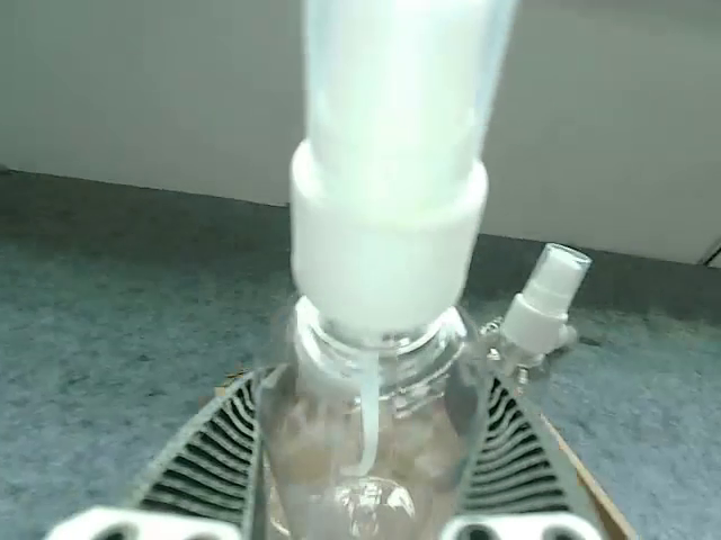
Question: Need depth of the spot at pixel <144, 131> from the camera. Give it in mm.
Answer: Around 412 millimeters.

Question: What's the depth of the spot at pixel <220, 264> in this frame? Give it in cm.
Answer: Around 37.8 centimeters.

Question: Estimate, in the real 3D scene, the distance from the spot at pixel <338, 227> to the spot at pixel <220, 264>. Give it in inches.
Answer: Around 12.8 inches.

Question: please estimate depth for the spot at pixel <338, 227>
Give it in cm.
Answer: Around 7.1 centimeters.

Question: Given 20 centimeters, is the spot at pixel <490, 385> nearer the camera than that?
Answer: Yes.

